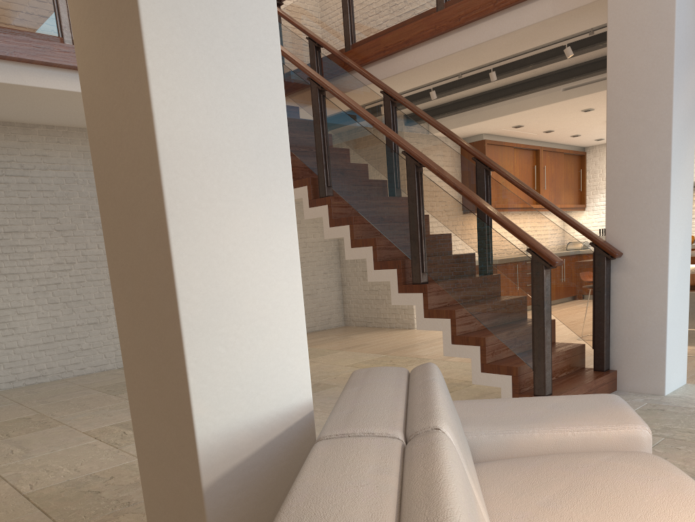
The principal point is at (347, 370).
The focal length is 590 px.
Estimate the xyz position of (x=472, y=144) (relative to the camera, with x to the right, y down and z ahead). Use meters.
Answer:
(1.93, -3.49, 9.11)

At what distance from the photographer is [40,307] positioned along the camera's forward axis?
6768 millimetres

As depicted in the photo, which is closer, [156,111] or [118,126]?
[156,111]

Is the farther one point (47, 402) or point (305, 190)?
point (47, 402)

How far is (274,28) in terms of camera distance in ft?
5.80

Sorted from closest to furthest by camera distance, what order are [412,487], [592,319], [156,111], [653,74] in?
[412,487], [156,111], [653,74], [592,319]

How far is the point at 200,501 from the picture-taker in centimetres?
176

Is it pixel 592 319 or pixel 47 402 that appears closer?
pixel 592 319

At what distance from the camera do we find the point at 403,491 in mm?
1161

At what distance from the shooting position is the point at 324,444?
145cm

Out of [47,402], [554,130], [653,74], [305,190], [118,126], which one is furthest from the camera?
[554,130]

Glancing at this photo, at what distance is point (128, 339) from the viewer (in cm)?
192

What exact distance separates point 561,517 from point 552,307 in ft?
11.1

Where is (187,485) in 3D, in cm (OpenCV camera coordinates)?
(-49, 35, 181)

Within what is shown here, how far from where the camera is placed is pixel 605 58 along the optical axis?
6.31m

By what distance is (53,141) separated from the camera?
671 centimetres

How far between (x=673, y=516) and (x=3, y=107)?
6.71 meters

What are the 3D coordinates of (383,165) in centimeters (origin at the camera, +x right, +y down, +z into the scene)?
(28, -160, 461)

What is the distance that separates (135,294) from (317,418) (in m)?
2.72

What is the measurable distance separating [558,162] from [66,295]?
841cm

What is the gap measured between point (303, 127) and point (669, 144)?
9.49ft

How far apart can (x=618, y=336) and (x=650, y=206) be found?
95cm

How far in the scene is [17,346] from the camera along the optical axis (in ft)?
21.8
